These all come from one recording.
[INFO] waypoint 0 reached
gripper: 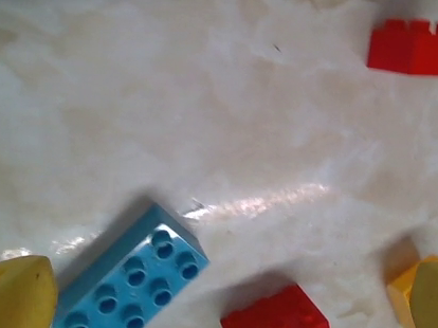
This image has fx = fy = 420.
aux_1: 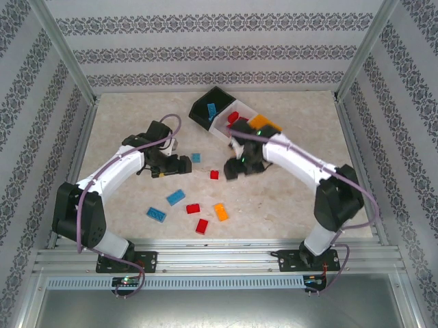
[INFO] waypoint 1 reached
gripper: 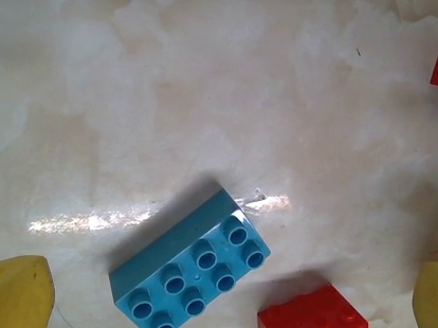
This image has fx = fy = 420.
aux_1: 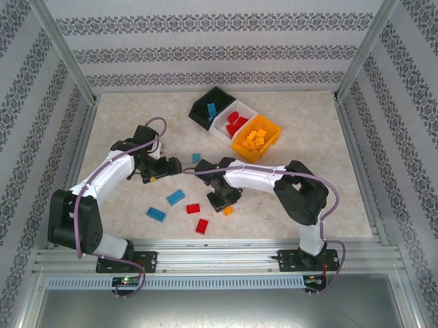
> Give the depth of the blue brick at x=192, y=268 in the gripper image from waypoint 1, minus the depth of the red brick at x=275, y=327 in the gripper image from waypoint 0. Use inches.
-1.1 inches
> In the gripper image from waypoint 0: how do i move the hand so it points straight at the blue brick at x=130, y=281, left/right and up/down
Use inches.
left by 1.7 inches; down by 2.4 inches
